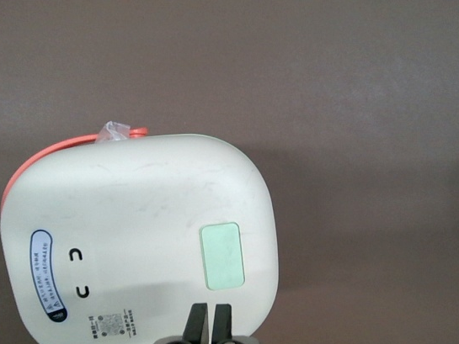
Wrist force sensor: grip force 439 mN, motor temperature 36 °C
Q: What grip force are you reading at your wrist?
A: 439 mN
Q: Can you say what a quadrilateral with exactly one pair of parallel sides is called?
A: A trapezoid (or trapezium)
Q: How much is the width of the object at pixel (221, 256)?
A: That'd be about 0.026 m.
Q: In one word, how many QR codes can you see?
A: One
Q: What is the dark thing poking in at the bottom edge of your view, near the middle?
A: It looks like the black fingers of my gripper.
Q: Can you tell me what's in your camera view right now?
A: I see a rounded white object with a pale green rectangle, a blue-edged label, a printed code and an orange cord along its edge, on a plain brownish-grey surface.
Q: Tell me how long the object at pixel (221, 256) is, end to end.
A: 0.045 m end to end.
